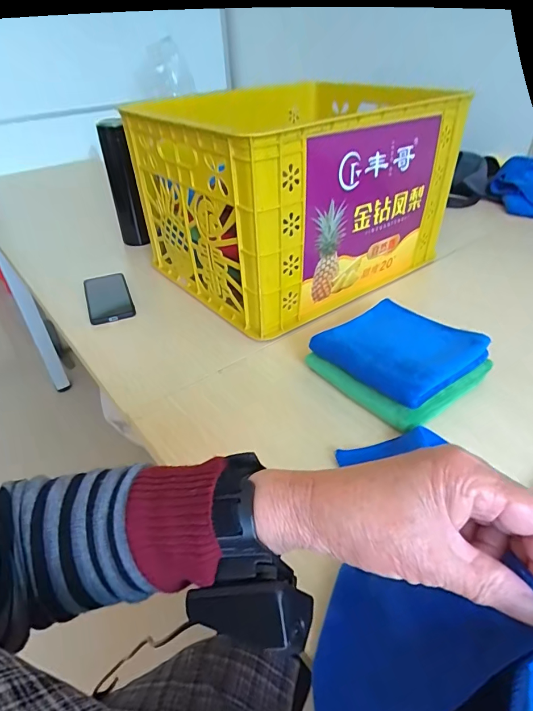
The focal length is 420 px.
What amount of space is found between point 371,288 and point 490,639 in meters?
0.653

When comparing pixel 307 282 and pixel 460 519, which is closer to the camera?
pixel 460 519

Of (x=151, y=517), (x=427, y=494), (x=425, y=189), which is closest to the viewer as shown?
(x=427, y=494)

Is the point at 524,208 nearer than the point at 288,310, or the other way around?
the point at 288,310

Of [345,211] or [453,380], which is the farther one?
[345,211]

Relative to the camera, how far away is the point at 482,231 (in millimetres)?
1075

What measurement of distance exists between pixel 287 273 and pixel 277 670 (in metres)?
0.517

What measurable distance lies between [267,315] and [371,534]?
47.9 centimetres

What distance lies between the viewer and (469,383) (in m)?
0.529

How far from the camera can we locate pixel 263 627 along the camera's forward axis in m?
0.218

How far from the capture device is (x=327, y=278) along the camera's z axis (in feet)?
2.238

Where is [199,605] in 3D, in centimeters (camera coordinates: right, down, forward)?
(-3.7, 13.9, 23.6)

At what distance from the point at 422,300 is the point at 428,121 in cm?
28.7

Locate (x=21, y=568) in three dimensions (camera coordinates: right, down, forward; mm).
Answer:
(-146, 127, 253)

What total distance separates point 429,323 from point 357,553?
0.460m

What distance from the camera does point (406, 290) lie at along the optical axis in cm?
78.7

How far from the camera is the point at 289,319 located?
26.60 inches

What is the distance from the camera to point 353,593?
1.039 ft

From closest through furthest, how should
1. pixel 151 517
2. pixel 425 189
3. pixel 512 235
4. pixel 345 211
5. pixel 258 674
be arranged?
pixel 151 517 → pixel 258 674 → pixel 345 211 → pixel 425 189 → pixel 512 235

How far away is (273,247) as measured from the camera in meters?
0.577

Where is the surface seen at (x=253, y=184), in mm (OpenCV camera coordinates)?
(-16, -210, 520)

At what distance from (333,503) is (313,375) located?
378 mm

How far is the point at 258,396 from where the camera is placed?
59.0 cm
